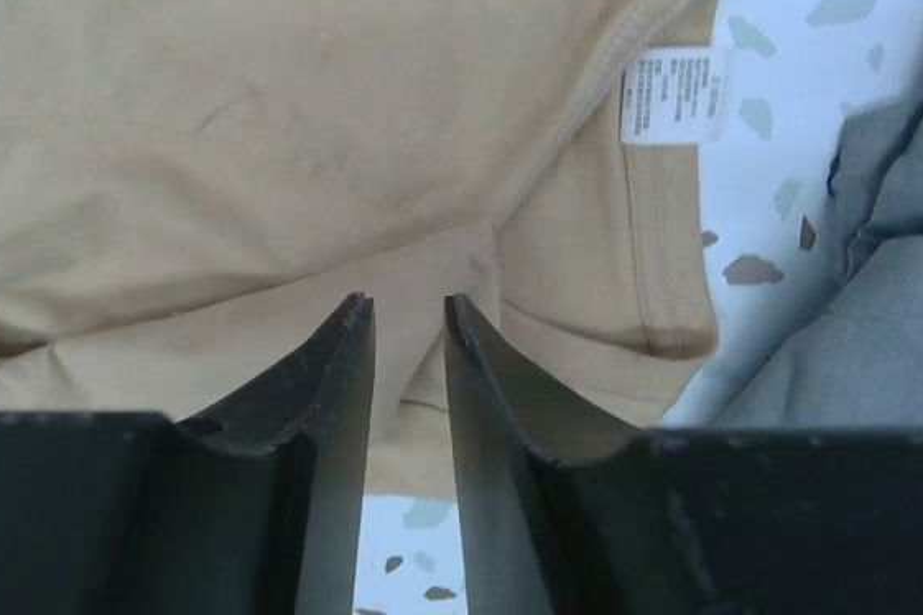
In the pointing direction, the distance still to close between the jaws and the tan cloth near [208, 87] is 0.09 meters.
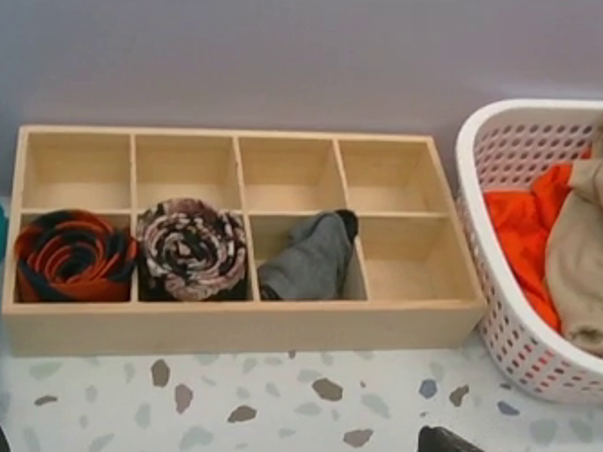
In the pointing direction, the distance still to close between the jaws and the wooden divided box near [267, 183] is 0.38 meters.
